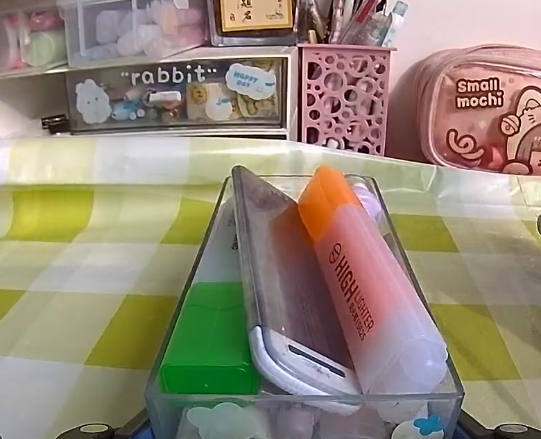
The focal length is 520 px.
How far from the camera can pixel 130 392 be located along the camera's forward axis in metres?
0.169

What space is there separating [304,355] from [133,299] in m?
0.140

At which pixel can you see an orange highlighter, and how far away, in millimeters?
(365, 294), 125 millimeters

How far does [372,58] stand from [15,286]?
0.296 metres

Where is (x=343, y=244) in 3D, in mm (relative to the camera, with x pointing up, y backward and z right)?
(-7, -148, 21)

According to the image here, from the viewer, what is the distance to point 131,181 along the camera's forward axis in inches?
11.90

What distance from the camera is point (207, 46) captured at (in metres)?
0.383

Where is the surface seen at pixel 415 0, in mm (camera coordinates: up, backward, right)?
(198, -419, 124)

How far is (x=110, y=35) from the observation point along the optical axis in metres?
0.298

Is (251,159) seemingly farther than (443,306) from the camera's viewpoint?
Yes

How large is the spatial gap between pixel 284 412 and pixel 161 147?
22.8cm

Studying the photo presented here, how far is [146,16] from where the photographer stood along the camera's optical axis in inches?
11.65

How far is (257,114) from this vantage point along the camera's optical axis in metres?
0.318

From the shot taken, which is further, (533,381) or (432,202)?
(432,202)

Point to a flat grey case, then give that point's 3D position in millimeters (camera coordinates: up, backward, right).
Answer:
(292, 294), at (-19, -130, 5)

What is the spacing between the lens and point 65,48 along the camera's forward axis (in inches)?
12.07

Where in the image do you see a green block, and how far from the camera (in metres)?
(210, 346), 0.111 metres

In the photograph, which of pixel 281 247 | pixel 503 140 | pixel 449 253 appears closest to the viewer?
pixel 281 247

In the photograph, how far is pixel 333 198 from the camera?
173 mm

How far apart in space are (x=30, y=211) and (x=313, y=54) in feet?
0.766
